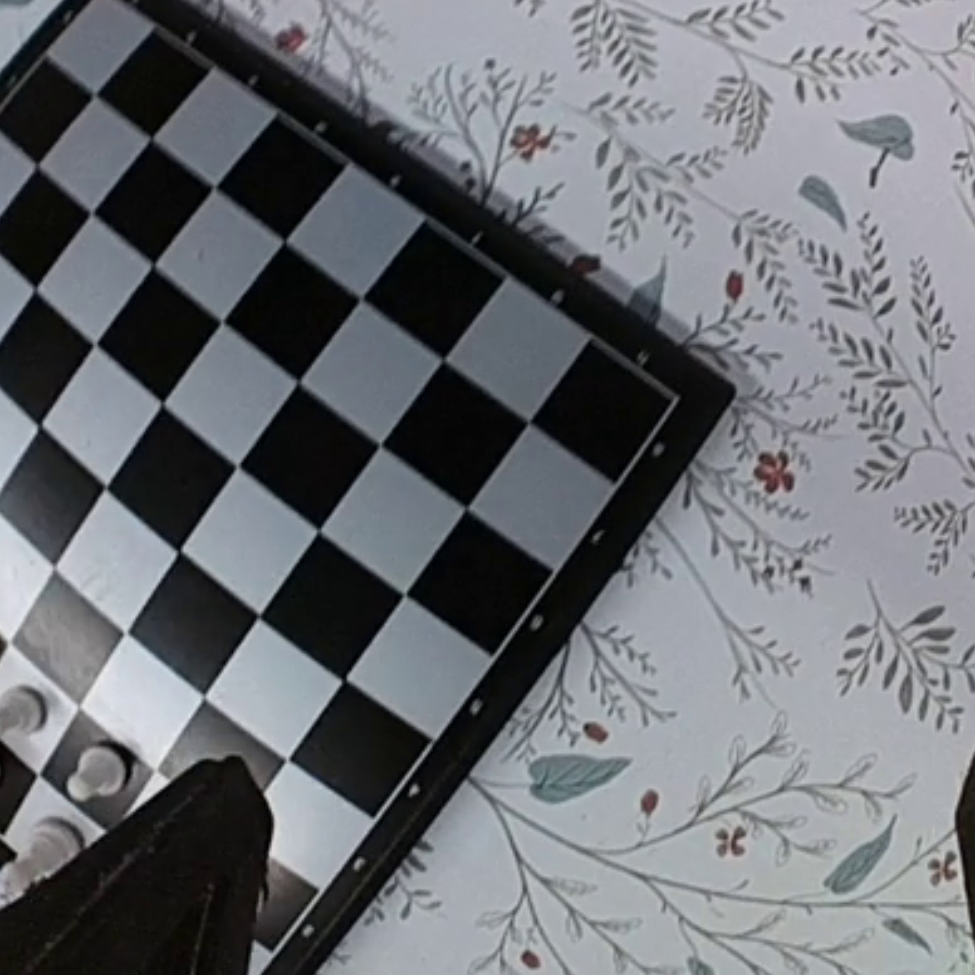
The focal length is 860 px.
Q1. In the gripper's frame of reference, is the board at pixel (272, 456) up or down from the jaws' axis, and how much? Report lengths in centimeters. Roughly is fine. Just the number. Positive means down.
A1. 4

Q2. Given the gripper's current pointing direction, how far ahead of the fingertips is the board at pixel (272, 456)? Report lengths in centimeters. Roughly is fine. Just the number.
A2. 15

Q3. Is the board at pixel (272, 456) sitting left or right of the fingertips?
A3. left

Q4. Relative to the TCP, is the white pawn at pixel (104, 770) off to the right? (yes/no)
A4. No.

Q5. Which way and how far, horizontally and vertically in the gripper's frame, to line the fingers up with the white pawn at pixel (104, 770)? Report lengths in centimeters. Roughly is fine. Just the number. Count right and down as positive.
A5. [-15, 11]

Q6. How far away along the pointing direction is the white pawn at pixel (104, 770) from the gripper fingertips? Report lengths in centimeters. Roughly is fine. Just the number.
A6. 8

